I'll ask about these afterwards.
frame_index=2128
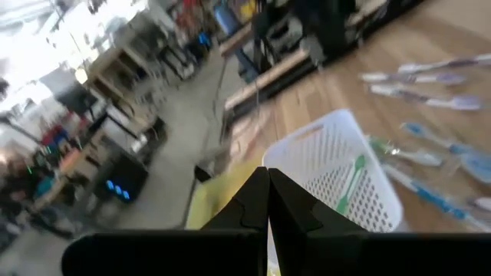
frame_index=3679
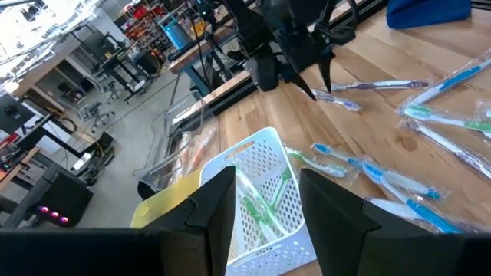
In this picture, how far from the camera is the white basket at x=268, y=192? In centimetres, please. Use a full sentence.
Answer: The white basket at x=268, y=192 lies at roughly 41 centimetres from the camera.
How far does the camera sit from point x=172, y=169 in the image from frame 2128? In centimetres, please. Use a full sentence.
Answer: The picture puts point x=172, y=169 in the image from frame 2128 at a depth of 340 centimetres.
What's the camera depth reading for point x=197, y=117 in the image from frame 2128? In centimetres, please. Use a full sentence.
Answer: The estimated depth of point x=197, y=117 in the image from frame 2128 from the camera is 417 centimetres.
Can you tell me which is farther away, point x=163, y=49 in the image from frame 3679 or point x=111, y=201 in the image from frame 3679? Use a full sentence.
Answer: Looking at point x=163, y=49 in the image from frame 3679 and point x=111, y=201 in the image from frame 3679, the one further back is point x=163, y=49 in the image from frame 3679.
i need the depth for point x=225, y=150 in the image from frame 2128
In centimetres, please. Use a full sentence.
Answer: Along the camera's viewing axis, point x=225, y=150 in the image from frame 2128 is 68 centimetres out.
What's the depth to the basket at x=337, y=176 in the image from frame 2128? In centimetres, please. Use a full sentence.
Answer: The z-distance from the camera to the basket at x=337, y=176 in the image from frame 2128 is 38 centimetres.
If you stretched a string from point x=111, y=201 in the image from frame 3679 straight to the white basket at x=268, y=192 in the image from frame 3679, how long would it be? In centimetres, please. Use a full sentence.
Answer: The real-world distance between point x=111, y=201 in the image from frame 3679 and the white basket at x=268, y=192 in the image from frame 3679 is approximately 300 centimetres.
